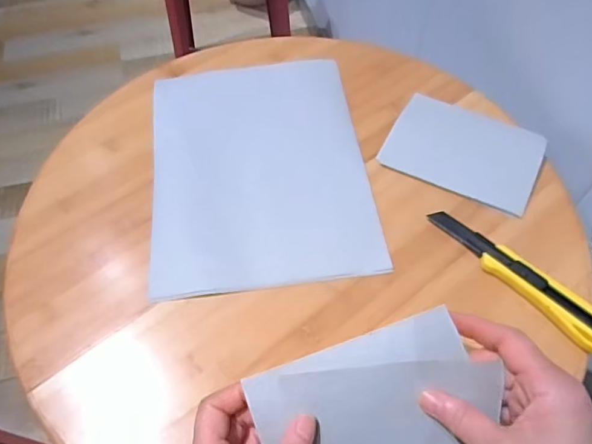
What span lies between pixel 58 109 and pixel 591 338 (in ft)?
4.322

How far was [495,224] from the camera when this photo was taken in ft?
1.610

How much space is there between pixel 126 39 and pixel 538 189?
1272 millimetres

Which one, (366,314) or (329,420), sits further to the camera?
(366,314)

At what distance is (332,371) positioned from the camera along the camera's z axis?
32.4cm

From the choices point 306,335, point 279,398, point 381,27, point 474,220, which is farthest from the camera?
point 381,27

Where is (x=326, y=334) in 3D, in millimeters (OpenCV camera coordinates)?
(27, 102, 431)

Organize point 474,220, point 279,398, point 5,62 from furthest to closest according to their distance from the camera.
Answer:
point 5,62 > point 474,220 > point 279,398

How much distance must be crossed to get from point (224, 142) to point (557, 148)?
382mm

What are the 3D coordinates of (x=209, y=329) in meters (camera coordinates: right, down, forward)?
(-0.078, 0.097, 0.425)

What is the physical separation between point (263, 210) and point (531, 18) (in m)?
0.388

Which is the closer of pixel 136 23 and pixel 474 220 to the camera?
pixel 474 220

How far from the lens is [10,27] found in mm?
1419

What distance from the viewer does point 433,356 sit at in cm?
33.1

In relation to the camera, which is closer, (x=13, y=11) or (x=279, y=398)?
(x=279, y=398)

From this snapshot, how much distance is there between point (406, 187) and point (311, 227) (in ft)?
0.360

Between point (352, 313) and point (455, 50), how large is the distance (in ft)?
1.510

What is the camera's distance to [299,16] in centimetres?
145.8

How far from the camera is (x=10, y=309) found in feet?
1.436

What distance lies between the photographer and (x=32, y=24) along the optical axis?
1.441 meters

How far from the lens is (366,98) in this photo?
1.887 ft

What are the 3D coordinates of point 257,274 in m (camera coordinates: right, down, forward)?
(-0.040, 0.053, 0.481)

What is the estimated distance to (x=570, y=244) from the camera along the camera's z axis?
48.0 centimetres
